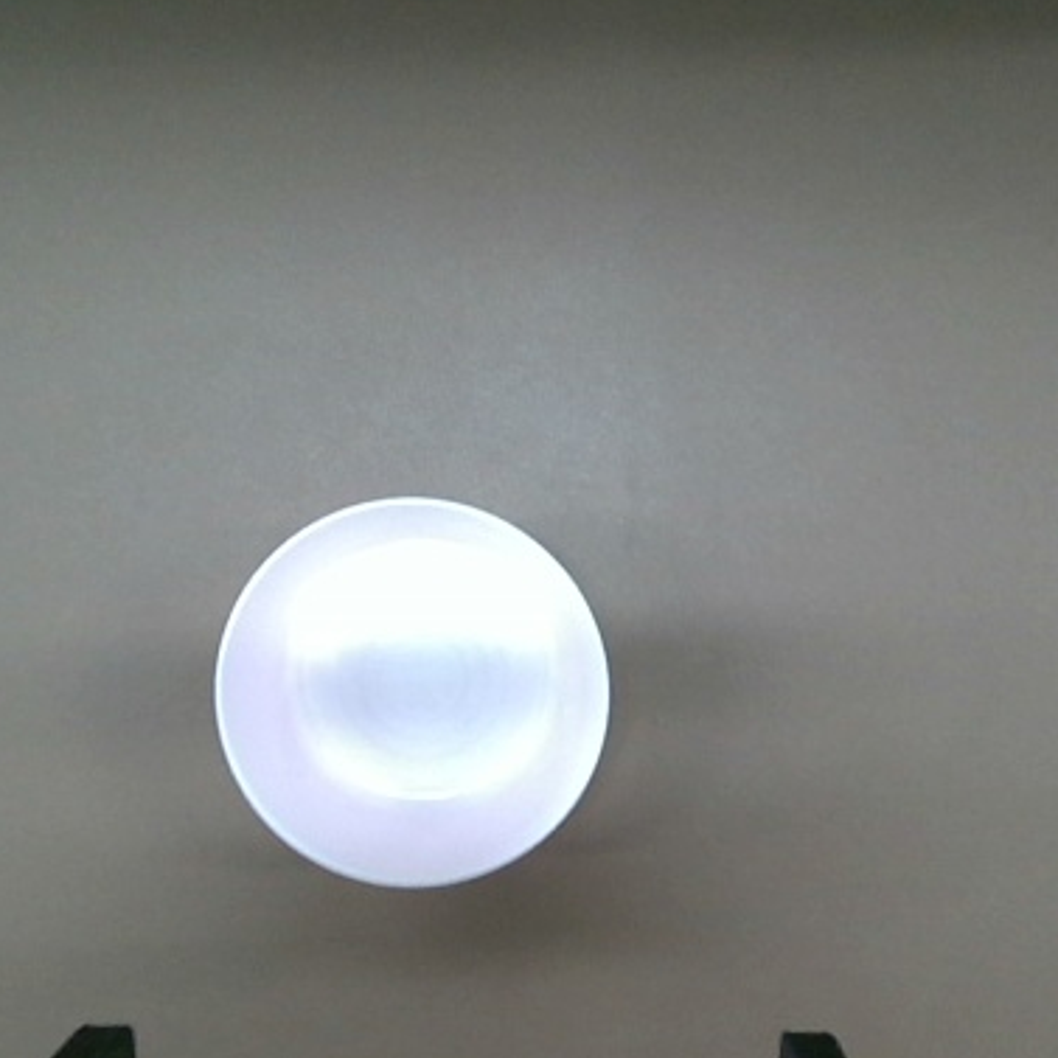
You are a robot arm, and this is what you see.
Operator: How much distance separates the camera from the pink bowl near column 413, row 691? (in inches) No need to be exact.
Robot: Approx. 15 inches
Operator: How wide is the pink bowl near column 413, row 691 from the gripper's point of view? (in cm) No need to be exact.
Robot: Approx. 12 centimetres
